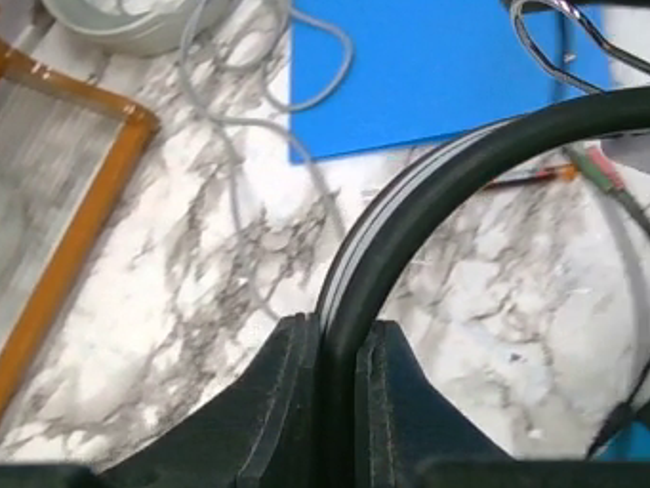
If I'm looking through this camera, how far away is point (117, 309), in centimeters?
Around 56 centimeters.
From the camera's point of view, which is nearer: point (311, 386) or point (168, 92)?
Point (311, 386).
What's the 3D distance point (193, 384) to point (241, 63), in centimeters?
Around 25 centimeters.
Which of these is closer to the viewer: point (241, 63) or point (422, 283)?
Point (422, 283).
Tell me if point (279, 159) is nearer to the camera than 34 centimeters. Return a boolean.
False
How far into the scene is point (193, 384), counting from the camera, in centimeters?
Around 52 centimeters.
